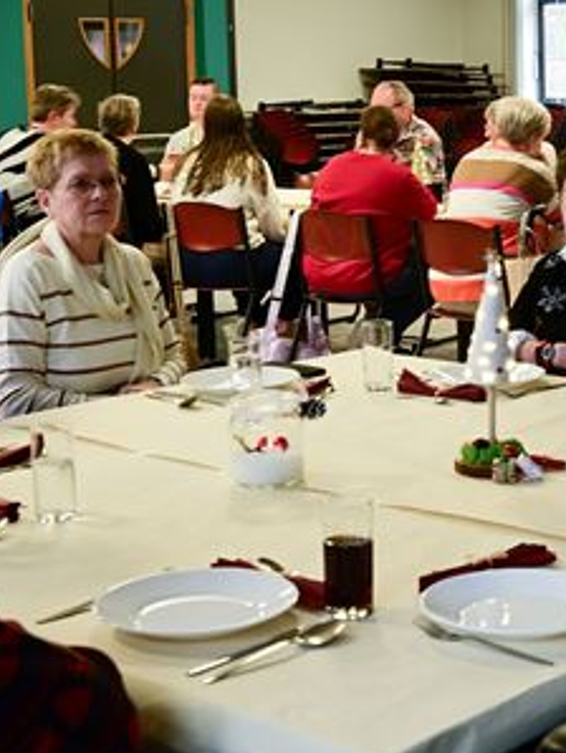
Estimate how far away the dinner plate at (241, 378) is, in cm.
386.0
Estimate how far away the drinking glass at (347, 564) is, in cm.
228.9
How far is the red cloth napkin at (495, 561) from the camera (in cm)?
248.0
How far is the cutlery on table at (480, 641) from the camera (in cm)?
218.8
